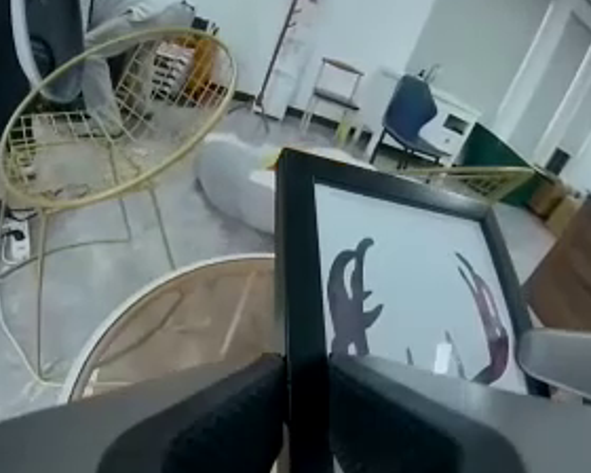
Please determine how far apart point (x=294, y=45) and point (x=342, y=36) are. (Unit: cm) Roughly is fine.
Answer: 52 centimeters.
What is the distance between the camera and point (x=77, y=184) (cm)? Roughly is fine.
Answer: 120 centimeters.
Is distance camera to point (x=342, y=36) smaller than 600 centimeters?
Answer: Yes.
